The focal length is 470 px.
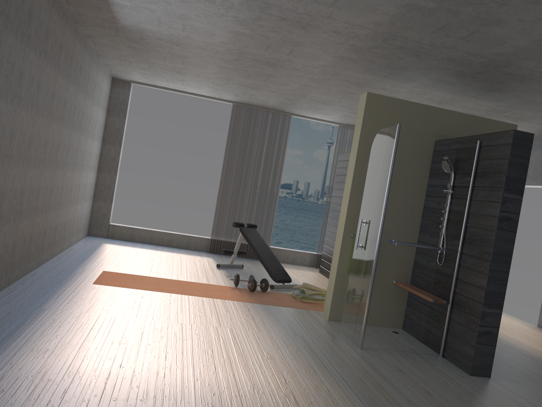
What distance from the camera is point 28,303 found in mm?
3987

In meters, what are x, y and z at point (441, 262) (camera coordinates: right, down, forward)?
(1.60, 0.55, 4.39)

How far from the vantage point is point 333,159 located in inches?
349

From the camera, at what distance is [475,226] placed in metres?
4.29

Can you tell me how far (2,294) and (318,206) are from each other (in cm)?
3474

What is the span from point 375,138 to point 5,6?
333cm

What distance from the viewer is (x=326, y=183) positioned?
125 ft

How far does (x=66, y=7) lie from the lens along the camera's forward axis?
4.73 metres

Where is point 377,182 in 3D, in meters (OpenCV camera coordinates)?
(1.02, -0.20, 4.49)

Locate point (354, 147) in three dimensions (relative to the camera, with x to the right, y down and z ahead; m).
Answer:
(0.92, -0.61, 5.17)

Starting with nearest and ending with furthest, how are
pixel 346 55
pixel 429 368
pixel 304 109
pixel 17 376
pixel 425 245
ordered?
pixel 17 376 < pixel 429 368 < pixel 425 245 < pixel 346 55 < pixel 304 109

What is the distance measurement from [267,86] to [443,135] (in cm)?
312

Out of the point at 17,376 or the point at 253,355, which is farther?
the point at 253,355

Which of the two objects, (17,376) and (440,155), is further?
(440,155)

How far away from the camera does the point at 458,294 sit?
4381 millimetres

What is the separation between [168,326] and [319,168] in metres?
34.9

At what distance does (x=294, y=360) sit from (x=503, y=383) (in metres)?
1.83

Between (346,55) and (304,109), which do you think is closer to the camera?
(346,55)

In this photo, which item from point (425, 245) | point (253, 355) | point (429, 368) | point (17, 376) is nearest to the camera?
point (17, 376)

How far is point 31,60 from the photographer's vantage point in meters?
4.03

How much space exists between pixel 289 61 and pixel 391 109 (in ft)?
4.14

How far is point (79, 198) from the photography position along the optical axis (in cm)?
692

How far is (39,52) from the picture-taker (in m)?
4.21
